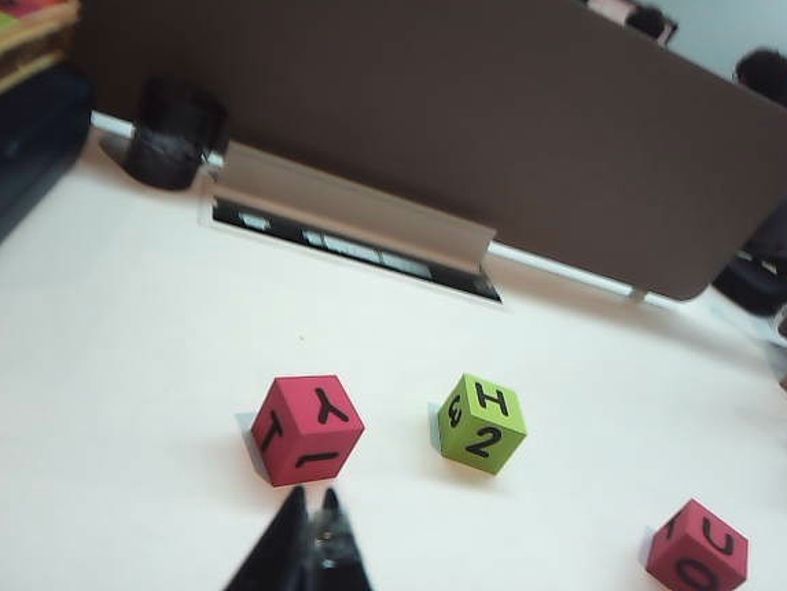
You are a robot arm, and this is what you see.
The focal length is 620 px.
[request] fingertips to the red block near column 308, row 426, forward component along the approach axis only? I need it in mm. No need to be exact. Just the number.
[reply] 229
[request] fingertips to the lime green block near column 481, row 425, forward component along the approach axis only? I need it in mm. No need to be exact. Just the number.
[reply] 299
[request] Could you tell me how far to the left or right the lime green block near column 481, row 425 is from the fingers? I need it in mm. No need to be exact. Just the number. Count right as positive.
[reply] 91
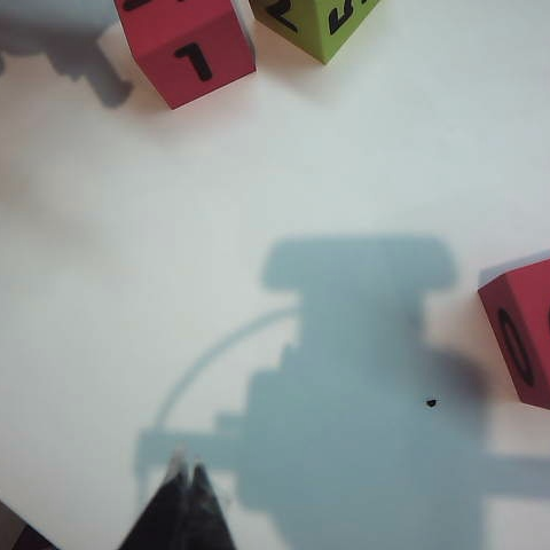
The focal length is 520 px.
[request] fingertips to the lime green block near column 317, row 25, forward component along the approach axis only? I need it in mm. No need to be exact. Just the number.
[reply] 199
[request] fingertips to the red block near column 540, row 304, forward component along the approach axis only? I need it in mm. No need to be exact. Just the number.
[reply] 87
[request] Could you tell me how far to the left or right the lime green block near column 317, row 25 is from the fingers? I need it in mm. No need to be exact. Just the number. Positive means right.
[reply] 41
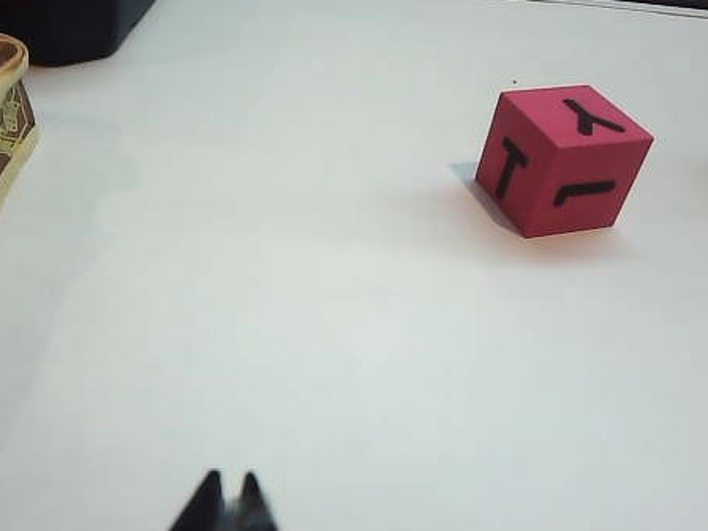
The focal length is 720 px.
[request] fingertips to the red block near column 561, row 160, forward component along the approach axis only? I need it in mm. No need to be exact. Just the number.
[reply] 220
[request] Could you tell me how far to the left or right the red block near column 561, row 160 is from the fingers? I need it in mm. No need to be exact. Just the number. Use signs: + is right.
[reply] 120
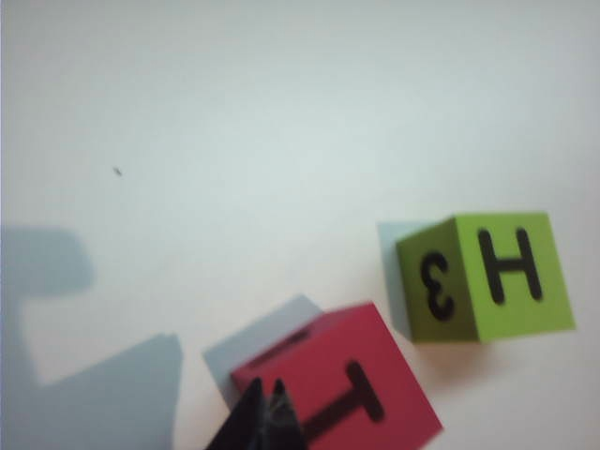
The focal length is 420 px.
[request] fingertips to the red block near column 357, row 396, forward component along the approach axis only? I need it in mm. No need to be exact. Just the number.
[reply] 31
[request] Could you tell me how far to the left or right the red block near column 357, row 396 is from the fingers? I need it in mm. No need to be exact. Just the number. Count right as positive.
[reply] 25
